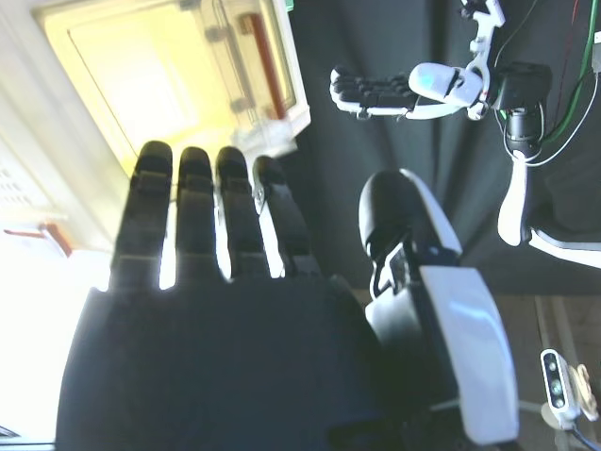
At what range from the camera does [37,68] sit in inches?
4.98

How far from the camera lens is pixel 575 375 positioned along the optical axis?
0.331m

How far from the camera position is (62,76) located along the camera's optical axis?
0.438 ft

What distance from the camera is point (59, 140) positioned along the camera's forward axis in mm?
137

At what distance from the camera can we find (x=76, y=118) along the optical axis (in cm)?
14.0

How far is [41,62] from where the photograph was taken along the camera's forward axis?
0.127 metres

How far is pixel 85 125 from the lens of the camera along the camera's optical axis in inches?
5.65

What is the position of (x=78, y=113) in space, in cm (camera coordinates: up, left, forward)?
(5.3, 10.5, 14.0)

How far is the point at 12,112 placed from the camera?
0.407 feet

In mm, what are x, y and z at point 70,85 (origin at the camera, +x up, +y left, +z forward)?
(65, 106, 136)

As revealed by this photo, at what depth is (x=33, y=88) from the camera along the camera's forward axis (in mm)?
126

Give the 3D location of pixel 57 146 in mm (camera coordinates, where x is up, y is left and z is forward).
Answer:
(37, 113, 137)
